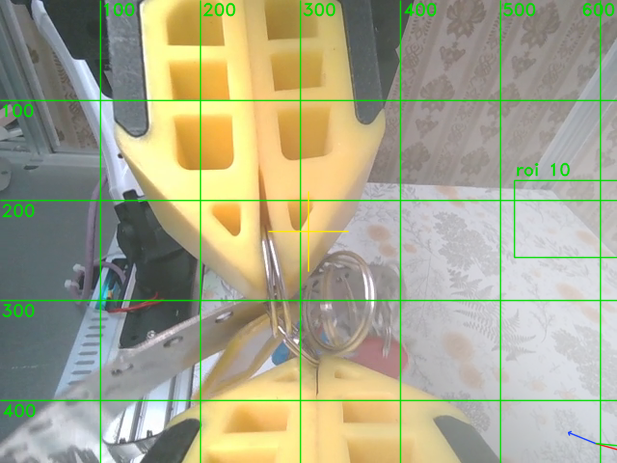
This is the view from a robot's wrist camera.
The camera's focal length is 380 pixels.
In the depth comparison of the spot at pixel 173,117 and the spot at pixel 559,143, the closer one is the spot at pixel 173,117.
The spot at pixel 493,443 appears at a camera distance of 39.1cm.
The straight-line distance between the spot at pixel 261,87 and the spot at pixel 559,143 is 91.8cm.
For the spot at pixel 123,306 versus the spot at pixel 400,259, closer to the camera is the spot at pixel 123,306.
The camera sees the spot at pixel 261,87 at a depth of 7.2cm.
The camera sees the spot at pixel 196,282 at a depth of 49.1cm.
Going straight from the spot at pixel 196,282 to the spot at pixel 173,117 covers 44.8cm.
